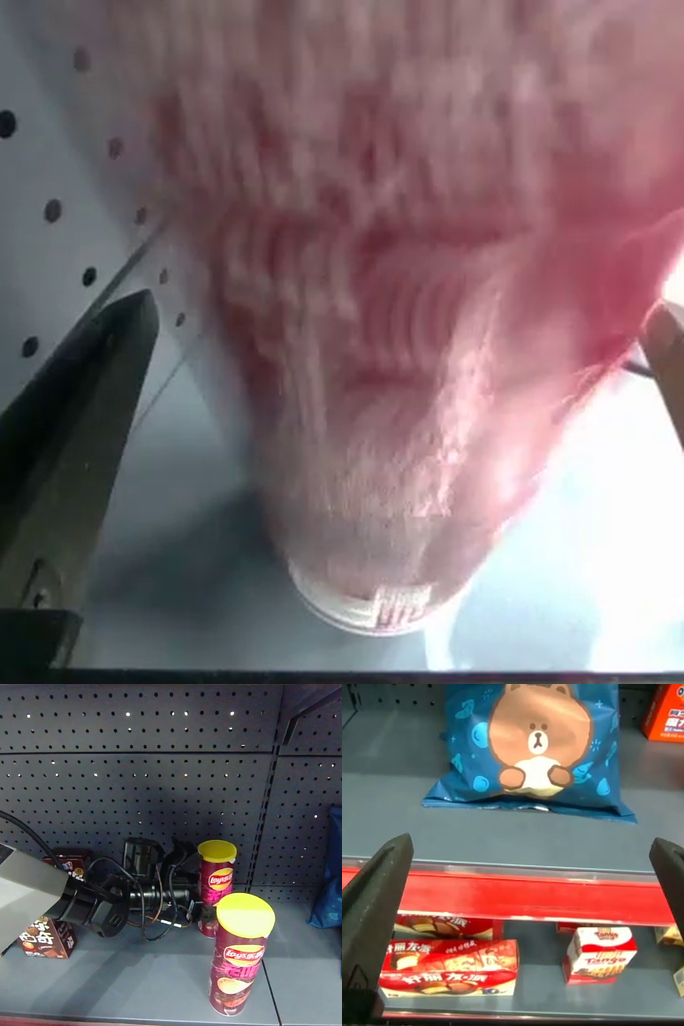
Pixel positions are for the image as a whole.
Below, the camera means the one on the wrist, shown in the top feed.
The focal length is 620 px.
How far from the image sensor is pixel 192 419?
207 millimetres

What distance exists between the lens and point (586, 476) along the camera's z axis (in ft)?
0.663

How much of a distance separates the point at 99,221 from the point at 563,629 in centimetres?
16.9

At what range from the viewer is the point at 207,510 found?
7.41 inches

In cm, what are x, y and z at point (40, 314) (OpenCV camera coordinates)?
(-7.3, -0.7, 15.3)

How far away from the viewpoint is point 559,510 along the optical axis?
7.66 inches

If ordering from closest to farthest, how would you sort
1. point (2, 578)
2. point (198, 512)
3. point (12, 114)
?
point (2, 578) < point (12, 114) < point (198, 512)

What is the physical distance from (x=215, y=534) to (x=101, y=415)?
0.322ft

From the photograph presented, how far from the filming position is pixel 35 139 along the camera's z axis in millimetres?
134

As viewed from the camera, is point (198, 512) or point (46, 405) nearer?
point (46, 405)

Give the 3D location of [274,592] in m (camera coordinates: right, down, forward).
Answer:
(-0.019, 0.071, 0.176)

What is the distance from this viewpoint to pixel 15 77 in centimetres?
12.5

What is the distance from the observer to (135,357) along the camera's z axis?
0.112 meters

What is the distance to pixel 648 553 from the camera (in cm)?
18.7

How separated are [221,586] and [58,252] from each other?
0.329 ft

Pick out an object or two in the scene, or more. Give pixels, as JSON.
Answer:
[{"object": "chip can", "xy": [405, 437]}]

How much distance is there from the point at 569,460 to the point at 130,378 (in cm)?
15.1

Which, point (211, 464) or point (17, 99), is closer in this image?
point (17, 99)
